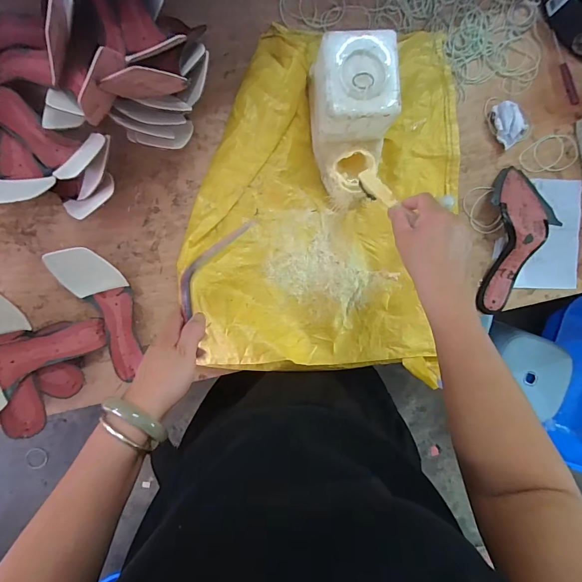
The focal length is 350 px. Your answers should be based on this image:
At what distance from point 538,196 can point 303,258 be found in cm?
42.6

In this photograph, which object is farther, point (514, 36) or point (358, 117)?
point (514, 36)

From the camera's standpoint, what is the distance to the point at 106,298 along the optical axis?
0.561 m

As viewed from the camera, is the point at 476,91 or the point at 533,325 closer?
the point at 476,91

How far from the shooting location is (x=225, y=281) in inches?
21.54

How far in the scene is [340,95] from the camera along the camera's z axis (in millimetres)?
463

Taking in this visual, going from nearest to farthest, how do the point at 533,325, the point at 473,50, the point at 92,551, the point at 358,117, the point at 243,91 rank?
1. the point at 92,551
2. the point at 358,117
3. the point at 243,91
4. the point at 473,50
5. the point at 533,325

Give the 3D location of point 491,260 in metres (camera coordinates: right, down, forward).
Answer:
(0.353, -0.053, 0.609)

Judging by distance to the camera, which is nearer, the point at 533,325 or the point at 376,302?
the point at 376,302

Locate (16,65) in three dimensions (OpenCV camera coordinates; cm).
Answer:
(-38.8, -31.9, 48.9)

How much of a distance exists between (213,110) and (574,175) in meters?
0.650

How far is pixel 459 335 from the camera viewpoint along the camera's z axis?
36.7 centimetres

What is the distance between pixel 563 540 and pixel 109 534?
37.2 cm

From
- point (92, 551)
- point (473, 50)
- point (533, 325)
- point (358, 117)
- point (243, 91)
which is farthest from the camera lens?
point (533, 325)

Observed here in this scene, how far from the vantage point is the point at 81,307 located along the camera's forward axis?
0.565 metres

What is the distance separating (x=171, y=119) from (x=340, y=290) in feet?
1.169

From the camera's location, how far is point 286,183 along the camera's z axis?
1.839 ft

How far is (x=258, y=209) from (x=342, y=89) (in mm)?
210

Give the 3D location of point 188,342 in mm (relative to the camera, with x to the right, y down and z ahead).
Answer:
(-110, 56, 371)

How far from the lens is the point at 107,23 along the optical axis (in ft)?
1.587

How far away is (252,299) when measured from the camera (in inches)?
21.93

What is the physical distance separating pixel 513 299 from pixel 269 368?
44.5cm

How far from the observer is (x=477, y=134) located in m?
0.601
